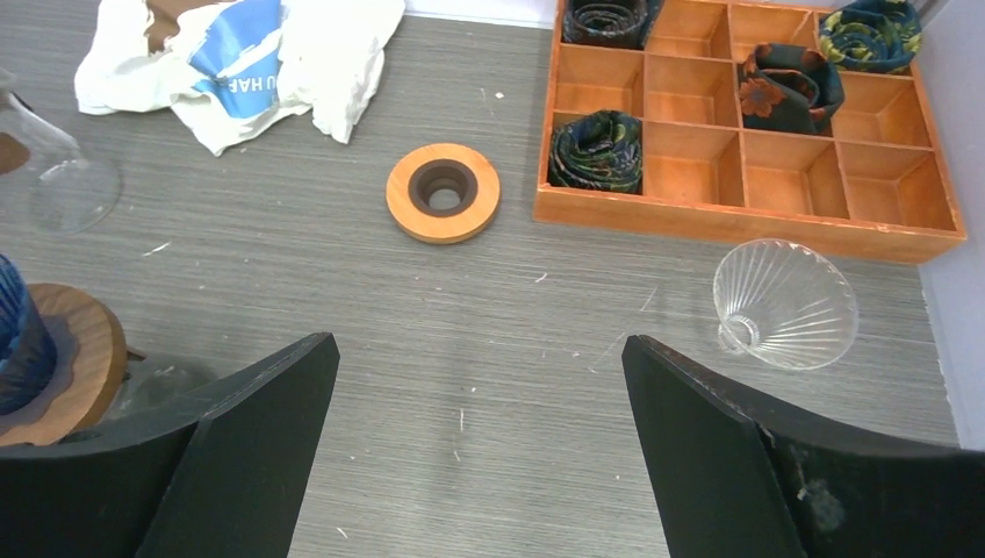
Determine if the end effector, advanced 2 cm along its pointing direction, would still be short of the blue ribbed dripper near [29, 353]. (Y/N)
Y
